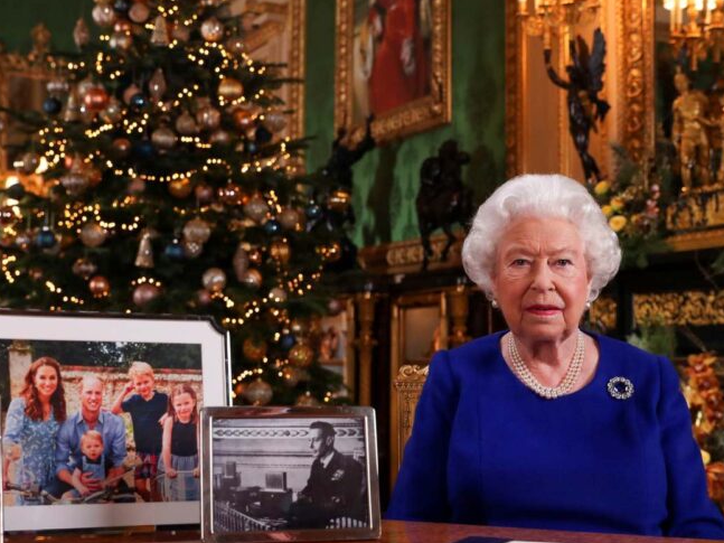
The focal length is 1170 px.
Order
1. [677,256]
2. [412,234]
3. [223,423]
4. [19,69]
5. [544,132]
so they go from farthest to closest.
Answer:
[19,69], [412,234], [544,132], [677,256], [223,423]

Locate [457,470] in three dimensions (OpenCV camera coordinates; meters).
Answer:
(0.16, 0.34, 1.98)

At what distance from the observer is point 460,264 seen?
7.10 metres

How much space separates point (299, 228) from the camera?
5.84 meters

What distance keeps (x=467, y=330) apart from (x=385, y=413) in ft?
3.59

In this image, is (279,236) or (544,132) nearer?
(279,236)

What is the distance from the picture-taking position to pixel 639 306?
5704 millimetres

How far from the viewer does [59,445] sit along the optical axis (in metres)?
1.53

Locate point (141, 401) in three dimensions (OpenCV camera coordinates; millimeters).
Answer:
(-298, 176, 1587)

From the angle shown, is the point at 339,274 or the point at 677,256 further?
the point at 339,274

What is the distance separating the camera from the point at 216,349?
1.67 metres

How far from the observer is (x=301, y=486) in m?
1.51

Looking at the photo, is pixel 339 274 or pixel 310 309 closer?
pixel 310 309

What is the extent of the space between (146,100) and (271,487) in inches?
173

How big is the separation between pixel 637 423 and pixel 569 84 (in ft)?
14.7

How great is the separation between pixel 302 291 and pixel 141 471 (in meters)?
4.40

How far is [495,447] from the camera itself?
6.40 ft

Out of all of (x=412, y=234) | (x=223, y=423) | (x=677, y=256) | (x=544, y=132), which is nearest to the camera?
(x=223, y=423)

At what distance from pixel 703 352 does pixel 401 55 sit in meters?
4.05

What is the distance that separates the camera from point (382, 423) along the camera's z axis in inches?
309

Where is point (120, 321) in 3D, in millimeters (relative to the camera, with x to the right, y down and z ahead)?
(-333, 70, 1625)

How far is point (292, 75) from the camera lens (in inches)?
390

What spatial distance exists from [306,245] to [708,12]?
2259 mm
